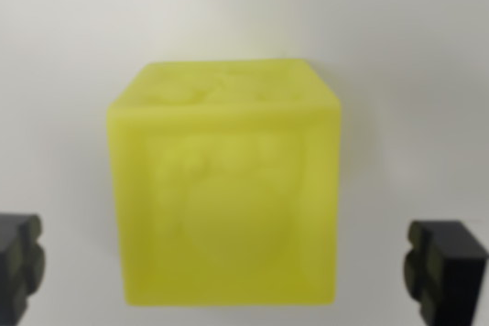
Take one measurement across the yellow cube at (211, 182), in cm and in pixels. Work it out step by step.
Physical size ≈ 5.4 cm
Endpoints: (113, 183), (337, 181)
Apparent size = √((337 - 113)² + (183 - 181)²) = 224 px
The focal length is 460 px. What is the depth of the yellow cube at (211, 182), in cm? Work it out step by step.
Distance from the camera = focal length · physical size / apparent size = 460 · 5.4 / 224 = 11.1 cm
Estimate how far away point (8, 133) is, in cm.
16.3
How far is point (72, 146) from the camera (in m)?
0.164
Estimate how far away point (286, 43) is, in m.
0.154
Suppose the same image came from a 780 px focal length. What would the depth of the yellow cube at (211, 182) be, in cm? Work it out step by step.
Distance from the camera = focal length · physical size / apparent size = 780 · 5.4 / 224 = 18.8 cm
